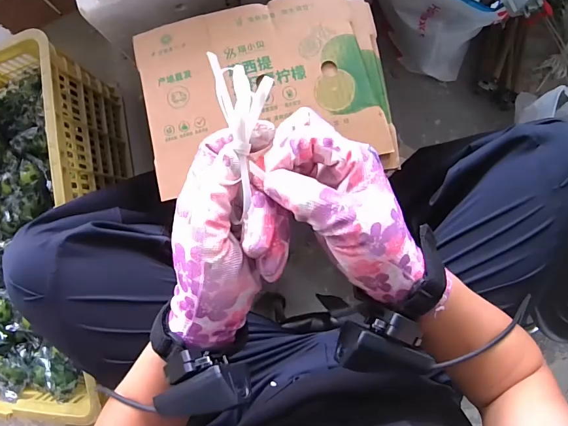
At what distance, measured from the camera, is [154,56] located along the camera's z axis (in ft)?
1.53

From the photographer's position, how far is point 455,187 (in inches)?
18.42

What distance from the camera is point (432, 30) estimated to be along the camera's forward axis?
0.66 meters

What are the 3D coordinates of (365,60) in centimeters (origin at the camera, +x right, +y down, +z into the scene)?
(10.9, -18.4, 47.2)

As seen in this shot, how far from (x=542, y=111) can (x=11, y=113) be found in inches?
39.28

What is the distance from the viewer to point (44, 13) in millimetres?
728

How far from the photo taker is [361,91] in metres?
0.47

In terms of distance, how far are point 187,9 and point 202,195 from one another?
0.47 meters

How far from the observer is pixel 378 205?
24.1cm

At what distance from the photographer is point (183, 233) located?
24.2 cm

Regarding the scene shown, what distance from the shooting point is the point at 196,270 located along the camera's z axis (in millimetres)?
236

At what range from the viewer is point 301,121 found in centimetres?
26.7

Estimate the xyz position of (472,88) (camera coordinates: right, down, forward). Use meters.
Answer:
(0.456, -0.273, 0.837)

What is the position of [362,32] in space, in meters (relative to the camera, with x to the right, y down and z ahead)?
(0.111, -0.224, 0.473)
